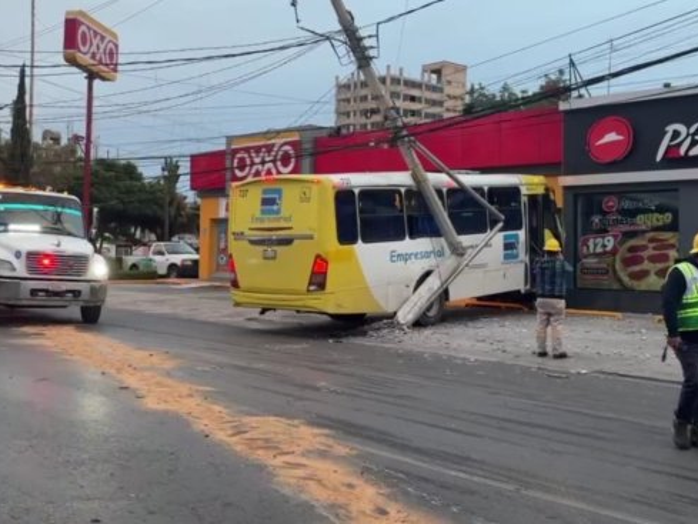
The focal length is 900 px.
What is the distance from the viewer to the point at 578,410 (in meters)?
9.29

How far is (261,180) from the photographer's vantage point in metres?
16.1

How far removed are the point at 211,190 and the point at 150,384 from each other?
22708 millimetres

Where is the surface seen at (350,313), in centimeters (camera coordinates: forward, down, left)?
(1562, 89, -2)

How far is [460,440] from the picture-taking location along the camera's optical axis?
741 cm

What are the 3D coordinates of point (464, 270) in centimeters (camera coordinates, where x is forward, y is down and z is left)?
(1748, 16, -221)

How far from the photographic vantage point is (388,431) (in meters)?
7.60

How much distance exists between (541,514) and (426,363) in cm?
744

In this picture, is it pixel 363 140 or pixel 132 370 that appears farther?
pixel 363 140

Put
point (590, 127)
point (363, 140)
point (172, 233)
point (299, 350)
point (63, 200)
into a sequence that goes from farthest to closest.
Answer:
point (172, 233) → point (363, 140) → point (590, 127) → point (63, 200) → point (299, 350)

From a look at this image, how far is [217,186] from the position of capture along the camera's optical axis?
103 feet

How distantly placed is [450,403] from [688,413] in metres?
2.51

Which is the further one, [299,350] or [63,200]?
[63,200]

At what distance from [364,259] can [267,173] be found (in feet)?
47.0

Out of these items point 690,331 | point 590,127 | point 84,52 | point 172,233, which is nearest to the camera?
point 690,331

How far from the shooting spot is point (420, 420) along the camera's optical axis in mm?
8221

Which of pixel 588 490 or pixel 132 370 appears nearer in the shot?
pixel 588 490

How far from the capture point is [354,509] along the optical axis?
17.4ft

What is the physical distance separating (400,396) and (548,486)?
3615mm

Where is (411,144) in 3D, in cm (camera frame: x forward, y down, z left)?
(1704, -220, -117)

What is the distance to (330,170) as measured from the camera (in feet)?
89.7

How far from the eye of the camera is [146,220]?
226 ft

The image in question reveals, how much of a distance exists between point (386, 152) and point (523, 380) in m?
14.8
